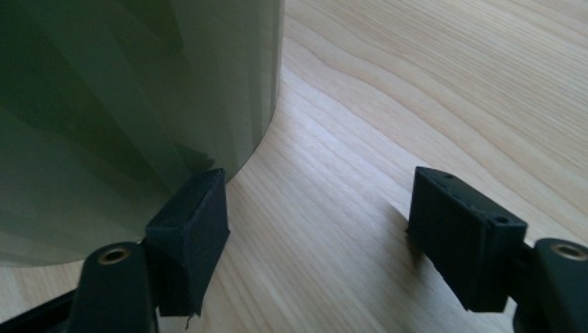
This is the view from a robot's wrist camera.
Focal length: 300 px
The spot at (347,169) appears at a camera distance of 12cm.
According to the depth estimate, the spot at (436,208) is 8cm from the camera.
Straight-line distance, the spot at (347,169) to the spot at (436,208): 4cm.
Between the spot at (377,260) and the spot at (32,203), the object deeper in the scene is the spot at (377,260).
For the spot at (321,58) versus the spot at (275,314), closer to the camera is the spot at (275,314).
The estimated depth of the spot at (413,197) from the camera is 9cm.
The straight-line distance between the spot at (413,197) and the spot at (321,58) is 9cm.
